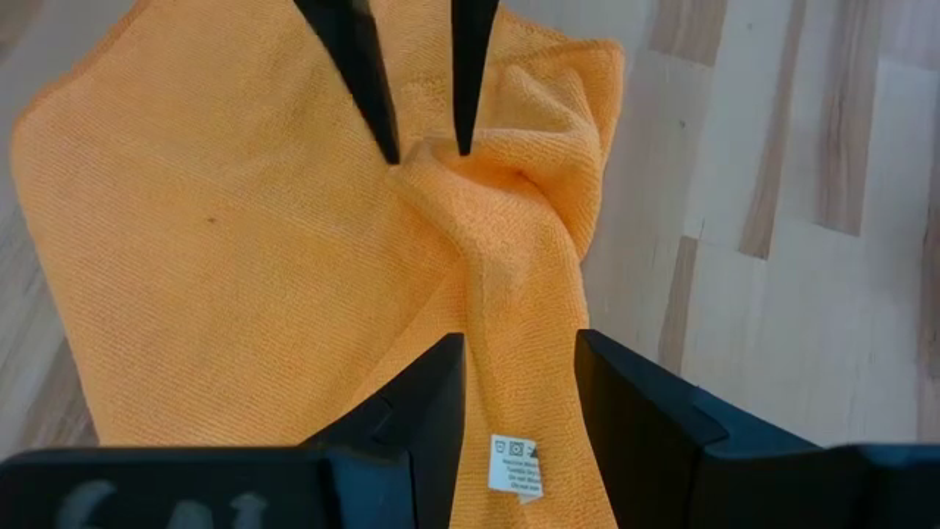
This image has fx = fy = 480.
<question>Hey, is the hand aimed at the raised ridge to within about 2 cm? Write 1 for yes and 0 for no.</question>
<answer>0</answer>
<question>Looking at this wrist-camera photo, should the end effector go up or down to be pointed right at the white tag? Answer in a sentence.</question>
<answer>To point straight at the white tag, the robot's hand shifts in its camera picture down.</answer>
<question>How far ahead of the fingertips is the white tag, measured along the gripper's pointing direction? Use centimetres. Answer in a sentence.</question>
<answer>Moving straight along its axis, the tool tip reaches the level of the white tag after 5.9 cm.</answer>
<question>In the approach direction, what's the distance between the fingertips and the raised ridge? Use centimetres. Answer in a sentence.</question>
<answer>Along the tool axis, the raised ridge sits beyond the tool tip by 8.7 cm.</answer>
